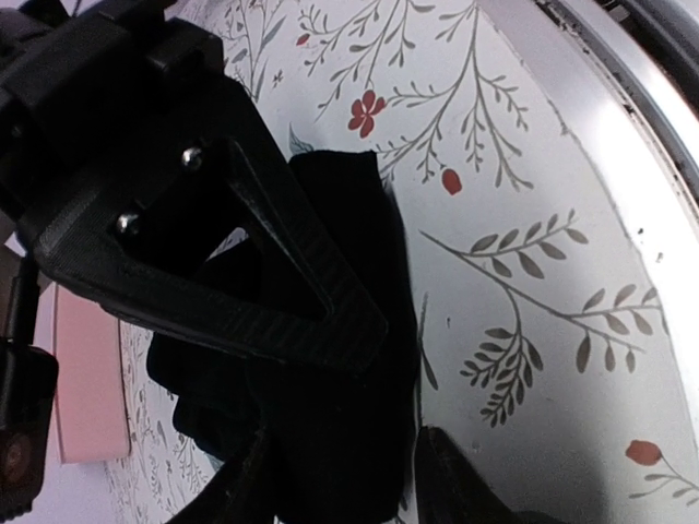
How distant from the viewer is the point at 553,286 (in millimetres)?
79

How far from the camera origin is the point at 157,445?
0.841ft

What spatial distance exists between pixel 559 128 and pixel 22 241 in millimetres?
134

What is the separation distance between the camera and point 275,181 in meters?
0.088

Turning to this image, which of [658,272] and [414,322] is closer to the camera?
[658,272]

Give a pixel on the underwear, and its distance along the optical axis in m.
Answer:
(344, 209), 0.103 m

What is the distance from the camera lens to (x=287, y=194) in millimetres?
89

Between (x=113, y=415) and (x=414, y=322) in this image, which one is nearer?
(x=414, y=322)

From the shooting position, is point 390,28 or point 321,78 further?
point 321,78

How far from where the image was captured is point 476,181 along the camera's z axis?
9.7cm

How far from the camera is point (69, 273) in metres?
0.063

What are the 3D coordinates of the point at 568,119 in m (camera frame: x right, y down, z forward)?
(0.057, -0.035, 0.079)

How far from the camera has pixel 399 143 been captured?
11.9 cm

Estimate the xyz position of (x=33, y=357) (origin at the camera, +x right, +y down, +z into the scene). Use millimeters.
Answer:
(-88, 28, 76)

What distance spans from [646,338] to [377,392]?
0.067m

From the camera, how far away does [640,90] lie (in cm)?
7.8

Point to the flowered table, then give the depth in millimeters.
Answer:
(524, 164), 87 millimeters

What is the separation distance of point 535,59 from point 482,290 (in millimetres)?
68
